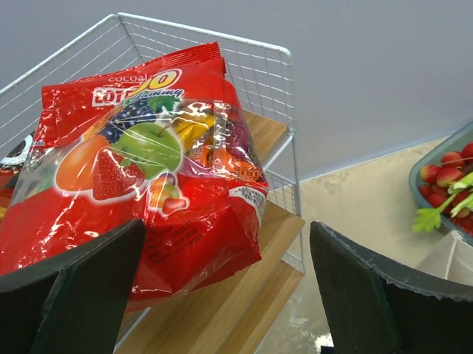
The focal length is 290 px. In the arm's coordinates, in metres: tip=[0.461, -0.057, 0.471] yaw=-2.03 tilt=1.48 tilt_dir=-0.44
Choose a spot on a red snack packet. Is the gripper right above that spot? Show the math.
Red snack packet: at (146, 141)
Going straight down, the gripper lands at: (225, 226)
Error right in the image ≈ -0.039 m
Error up in the image ≈ 0.043 m
Image right, in the arm's axes = (cos(yaw), sin(yaw)) = (cos(-2.03), sin(-2.03)) = (-0.443, -0.896)
Image up, in the arm's axes = (-sin(yaw), cos(yaw)) = (0.896, -0.443)
Move = error right × image right + error up × image up = -0.039 × (-0.443, -0.896) + 0.043 × (0.896, -0.443) = (0.056, 0.016) m
Target = tip + move = (0.461, -0.057) + (0.056, 0.016) = (0.517, -0.041) m
Distance to move = √(0.056² + 0.016²) = 0.058 m
Lined up (within 0.02 m)? 0.058 ≥ 0.02, so no
